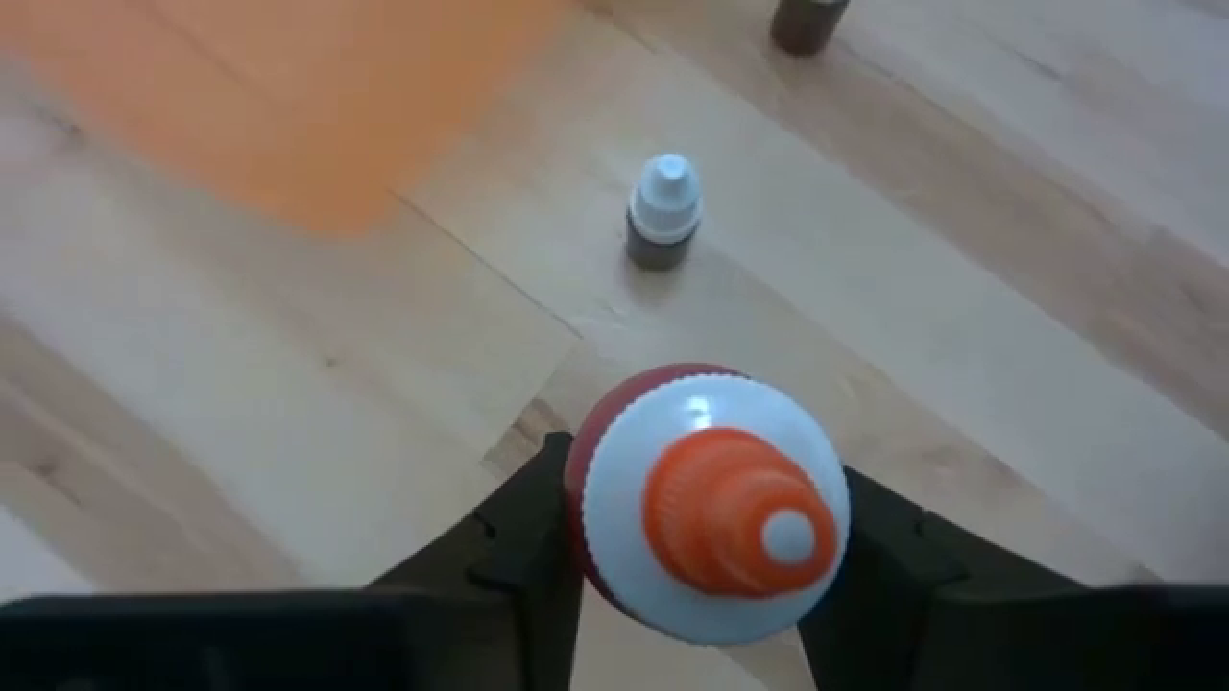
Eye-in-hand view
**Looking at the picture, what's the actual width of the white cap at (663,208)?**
1.5 centimetres.

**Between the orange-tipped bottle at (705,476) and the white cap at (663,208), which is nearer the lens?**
The orange-tipped bottle.

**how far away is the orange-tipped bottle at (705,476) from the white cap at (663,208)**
9.0 centimetres.

